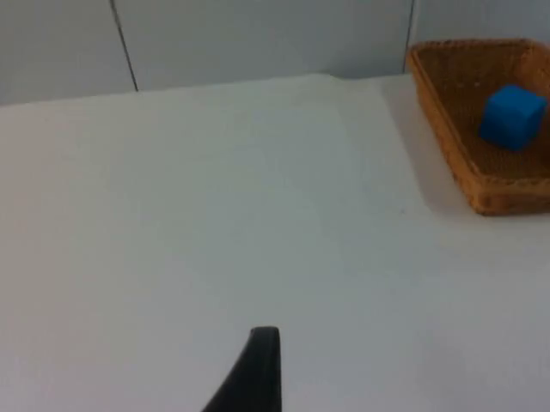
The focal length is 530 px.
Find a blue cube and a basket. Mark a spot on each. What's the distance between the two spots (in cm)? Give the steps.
Blue cube: at (513, 117), depth: about 58.9 cm
Basket: at (447, 129), depth: about 57.6 cm
Gap in the image plane: about 7.8 cm
Depth gap = 58.9 - 57.6 = 1.3 cm
Straight-line distance = sqrt(gap in the image plane^2 + depth gap^2) = sqrt(7.8^2 + 1.3^2) = 7.9 cm
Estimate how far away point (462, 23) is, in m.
0.764
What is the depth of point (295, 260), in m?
0.529
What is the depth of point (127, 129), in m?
0.702
